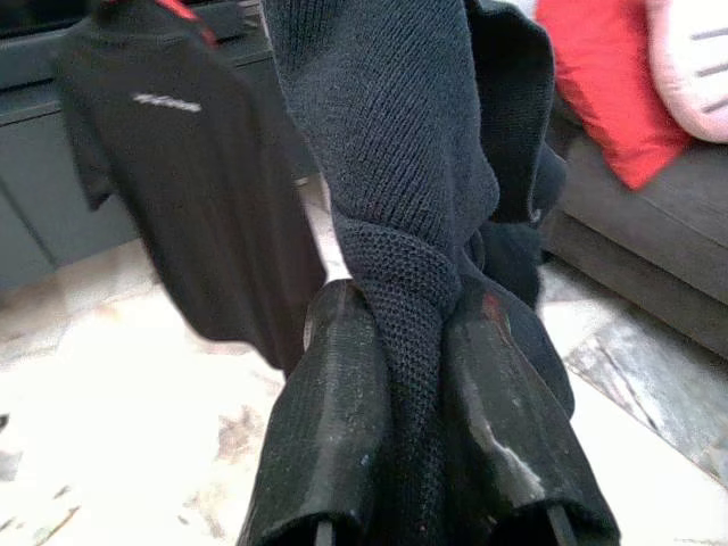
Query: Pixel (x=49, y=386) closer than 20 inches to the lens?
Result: no
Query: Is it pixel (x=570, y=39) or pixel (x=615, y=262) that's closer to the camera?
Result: pixel (x=570, y=39)
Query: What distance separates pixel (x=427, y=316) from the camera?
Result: 2.8 inches
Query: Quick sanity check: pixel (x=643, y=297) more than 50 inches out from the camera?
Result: no
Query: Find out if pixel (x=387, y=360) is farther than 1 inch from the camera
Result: yes
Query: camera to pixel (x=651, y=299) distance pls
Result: 36.2 inches
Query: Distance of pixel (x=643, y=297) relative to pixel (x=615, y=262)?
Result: 3.5 inches
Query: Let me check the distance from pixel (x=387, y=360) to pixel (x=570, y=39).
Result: 36.0 inches
